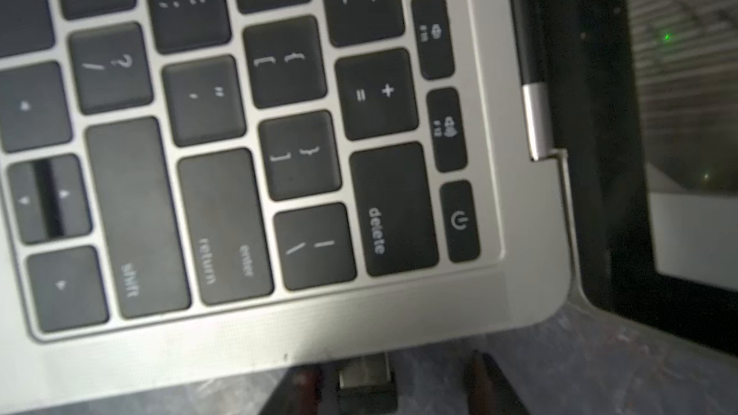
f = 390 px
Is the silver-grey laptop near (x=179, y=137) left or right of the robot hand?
I'm going with left.
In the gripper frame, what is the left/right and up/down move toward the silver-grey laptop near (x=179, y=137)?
It's 4.6 cm left and 5.4 cm up in the gripper's frame.
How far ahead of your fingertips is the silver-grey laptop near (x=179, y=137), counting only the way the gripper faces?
Looks like 1.5 cm.
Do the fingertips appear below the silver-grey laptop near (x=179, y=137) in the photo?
Yes.
